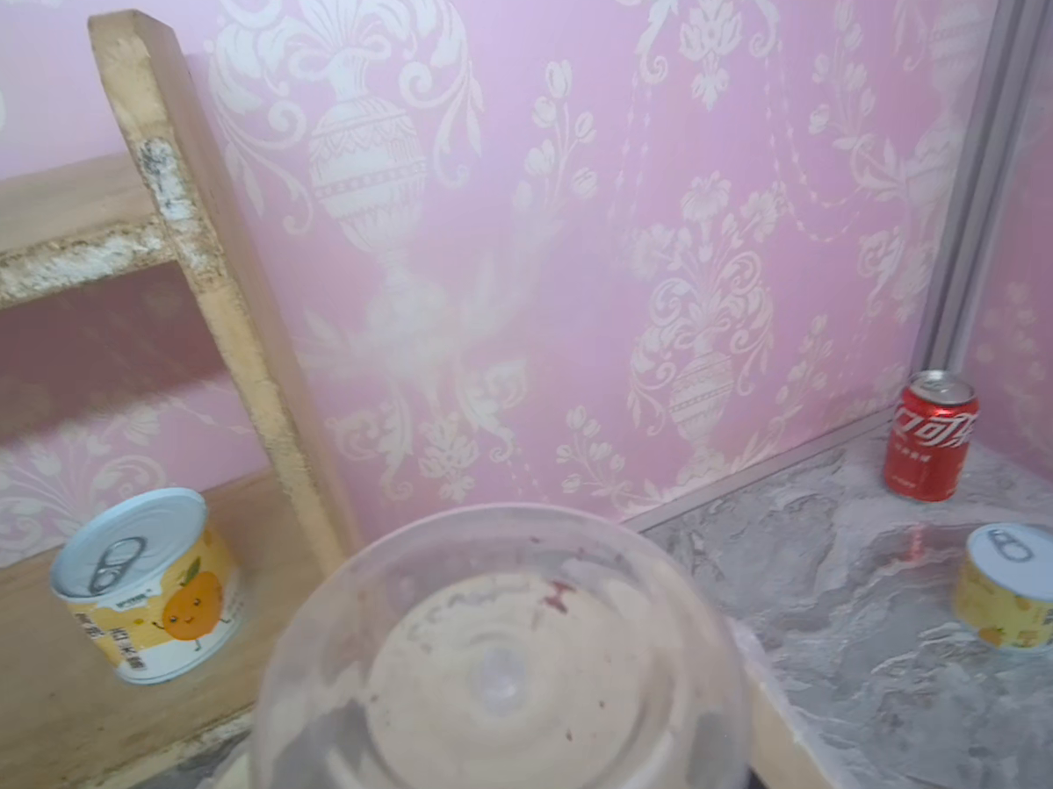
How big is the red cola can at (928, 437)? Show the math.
Real span: about 12.2 cm
Opposite edges: (912, 497), (947, 372)
Span in the image = sqrt((947 - 912)^2 + (497 - 372)^2) = 130 px
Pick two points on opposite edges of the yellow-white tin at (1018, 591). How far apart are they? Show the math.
Real span: about 9.4 cm
Opposite edges: (1005, 647), (1035, 528)
Span in the image = sqrt((1035 - 1005)^2 + (647 - 528)^2) = 123 px
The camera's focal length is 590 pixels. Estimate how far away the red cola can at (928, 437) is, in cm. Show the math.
Depth = focal length * real span / span in the image = 590 * 12.2 / 130 = 55.4 cm
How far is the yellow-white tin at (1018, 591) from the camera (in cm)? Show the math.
Depth = focal length * real span / span in the image = 590 * 9.4 / 123 = 45.1 cm
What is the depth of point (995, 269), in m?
0.65
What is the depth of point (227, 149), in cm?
38.3
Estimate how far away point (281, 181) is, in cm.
40.2
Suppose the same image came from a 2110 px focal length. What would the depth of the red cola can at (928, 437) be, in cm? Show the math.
Depth = focal length * real span / span in the image = 2110 * 12.2 / 130 = 198.0 cm
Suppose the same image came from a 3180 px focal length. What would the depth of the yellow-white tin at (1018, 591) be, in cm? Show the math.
Depth = focal length * real span / span in the image = 3180 * 9.4 / 123 = 243.0 cm
